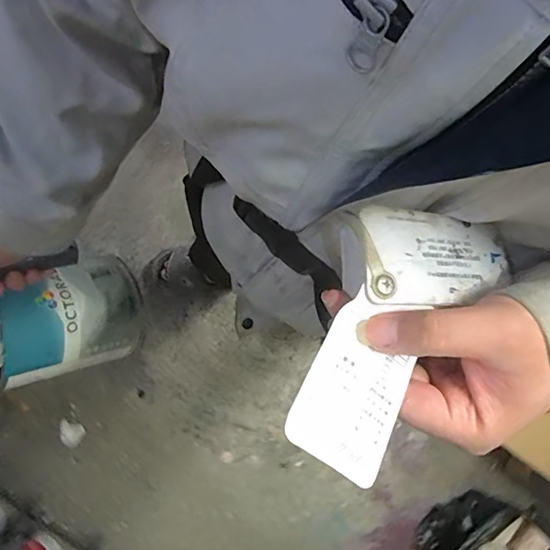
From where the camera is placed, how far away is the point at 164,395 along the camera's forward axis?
1.261 meters

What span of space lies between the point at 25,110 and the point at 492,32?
0.363 meters

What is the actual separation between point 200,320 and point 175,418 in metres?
0.279

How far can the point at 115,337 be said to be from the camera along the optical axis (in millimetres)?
655

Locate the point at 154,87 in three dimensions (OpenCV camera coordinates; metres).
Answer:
(-0.099, -0.155, 0.385)

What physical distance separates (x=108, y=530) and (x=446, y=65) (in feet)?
4.040

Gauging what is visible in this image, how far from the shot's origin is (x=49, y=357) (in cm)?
65.5

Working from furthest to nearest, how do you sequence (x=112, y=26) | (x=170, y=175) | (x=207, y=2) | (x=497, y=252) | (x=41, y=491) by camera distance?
1. (x=170, y=175)
2. (x=41, y=491)
3. (x=112, y=26)
4. (x=497, y=252)
5. (x=207, y=2)

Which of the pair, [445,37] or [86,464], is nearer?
[445,37]

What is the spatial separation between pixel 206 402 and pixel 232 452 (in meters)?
0.144

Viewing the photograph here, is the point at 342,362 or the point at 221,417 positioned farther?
the point at 221,417

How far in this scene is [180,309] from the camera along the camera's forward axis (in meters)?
1.363

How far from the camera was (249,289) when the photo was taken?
18.50 inches

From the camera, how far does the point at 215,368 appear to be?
1.283 meters

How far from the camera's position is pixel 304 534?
1163mm

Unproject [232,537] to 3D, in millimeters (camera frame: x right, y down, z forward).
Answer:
(-104, 648, 1152)

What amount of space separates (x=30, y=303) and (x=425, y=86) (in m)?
0.625

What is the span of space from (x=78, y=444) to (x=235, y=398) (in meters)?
0.410

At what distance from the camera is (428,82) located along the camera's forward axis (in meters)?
0.173

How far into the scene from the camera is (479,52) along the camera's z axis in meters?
0.158

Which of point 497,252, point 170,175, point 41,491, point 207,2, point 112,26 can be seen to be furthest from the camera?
point 170,175

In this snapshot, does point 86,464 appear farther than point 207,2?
Yes

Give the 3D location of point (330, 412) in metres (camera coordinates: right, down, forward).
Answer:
(0.025, 0.063, 0.215)
